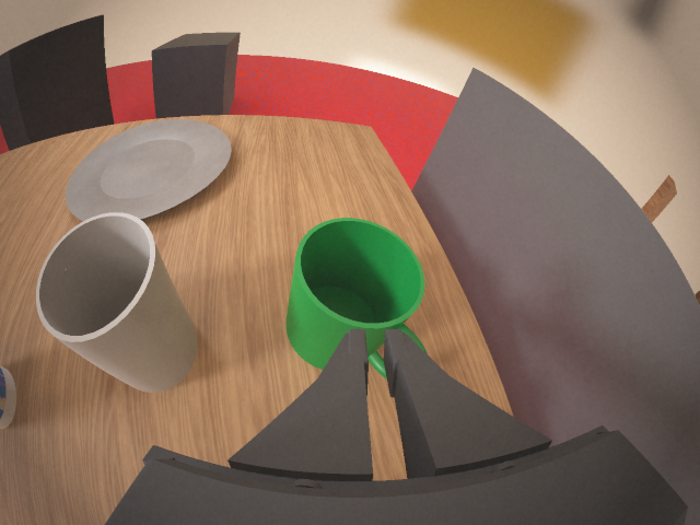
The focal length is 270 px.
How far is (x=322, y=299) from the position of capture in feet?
0.787

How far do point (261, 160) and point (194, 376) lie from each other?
11.40 inches

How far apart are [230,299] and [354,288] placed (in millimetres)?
111

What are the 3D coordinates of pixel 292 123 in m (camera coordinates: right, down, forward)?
(-0.103, -0.250, 0.441)

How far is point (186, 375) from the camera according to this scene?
0.170 m

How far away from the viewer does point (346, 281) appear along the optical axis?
0.244 m

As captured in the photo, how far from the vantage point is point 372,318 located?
0.241 metres

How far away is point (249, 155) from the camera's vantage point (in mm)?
350

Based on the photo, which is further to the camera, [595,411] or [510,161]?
[510,161]

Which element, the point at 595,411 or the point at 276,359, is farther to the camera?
the point at 595,411

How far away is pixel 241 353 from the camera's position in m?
0.194

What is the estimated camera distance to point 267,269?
0.813 ft

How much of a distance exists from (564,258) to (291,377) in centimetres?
38.9

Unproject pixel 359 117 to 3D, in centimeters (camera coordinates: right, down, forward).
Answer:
(8.2, -128.4, 219.9)

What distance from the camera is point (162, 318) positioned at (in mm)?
121

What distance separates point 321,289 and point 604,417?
42.7cm

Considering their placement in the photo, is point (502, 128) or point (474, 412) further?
point (502, 128)

